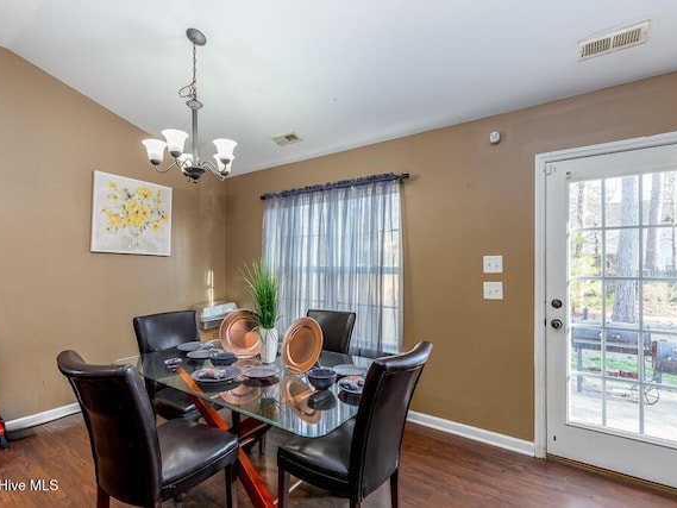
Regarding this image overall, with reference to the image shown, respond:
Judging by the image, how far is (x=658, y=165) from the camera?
86.6 inches

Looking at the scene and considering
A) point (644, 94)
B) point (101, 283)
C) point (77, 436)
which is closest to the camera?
point (644, 94)

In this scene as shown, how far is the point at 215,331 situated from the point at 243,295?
0.51m

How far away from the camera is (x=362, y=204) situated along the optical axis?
129 inches

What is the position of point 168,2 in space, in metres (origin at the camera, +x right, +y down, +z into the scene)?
(-1.03, -1.52, 2.11)

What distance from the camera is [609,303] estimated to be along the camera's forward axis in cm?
234

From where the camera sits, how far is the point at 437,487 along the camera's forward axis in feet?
7.04

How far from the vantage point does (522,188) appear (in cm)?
258

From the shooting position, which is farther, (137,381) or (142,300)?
(142,300)

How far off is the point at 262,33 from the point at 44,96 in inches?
82.9

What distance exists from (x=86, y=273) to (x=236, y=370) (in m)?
2.15

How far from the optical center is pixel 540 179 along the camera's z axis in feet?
8.26

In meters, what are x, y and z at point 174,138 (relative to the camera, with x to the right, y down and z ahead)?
(-0.94, -0.66, 2.00)

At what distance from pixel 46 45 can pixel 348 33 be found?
231 centimetres

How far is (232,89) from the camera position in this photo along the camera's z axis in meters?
2.83

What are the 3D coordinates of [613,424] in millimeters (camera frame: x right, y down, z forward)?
(1755, 1088, 2313)

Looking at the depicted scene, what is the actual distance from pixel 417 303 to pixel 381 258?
1.62 feet

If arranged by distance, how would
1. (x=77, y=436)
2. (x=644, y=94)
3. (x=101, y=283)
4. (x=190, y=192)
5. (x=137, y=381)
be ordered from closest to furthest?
(x=137, y=381) → (x=644, y=94) → (x=77, y=436) → (x=101, y=283) → (x=190, y=192)

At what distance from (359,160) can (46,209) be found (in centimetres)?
276

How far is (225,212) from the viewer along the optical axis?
4.44 meters

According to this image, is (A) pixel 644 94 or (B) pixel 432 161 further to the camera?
(B) pixel 432 161

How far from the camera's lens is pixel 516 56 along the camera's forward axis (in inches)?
85.3
